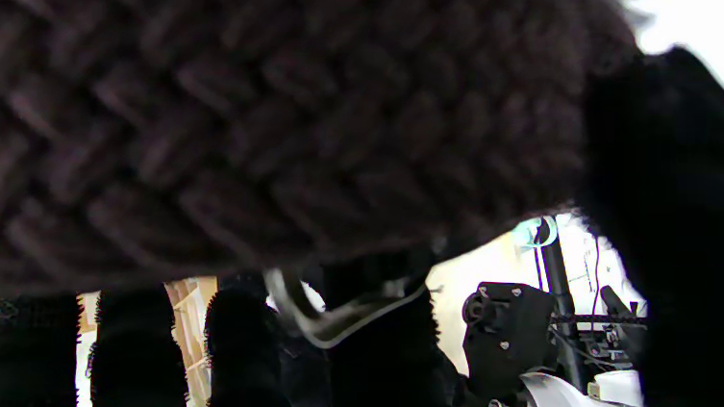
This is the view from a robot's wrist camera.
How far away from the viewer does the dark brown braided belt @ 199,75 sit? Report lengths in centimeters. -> 5.3 cm
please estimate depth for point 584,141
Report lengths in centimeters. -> 7.1 cm
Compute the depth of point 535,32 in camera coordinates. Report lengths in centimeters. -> 6.6 cm
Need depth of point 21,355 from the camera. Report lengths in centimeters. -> 9.4 cm
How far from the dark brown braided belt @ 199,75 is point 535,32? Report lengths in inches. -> 1.6 in
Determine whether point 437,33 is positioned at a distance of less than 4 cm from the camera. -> Nope
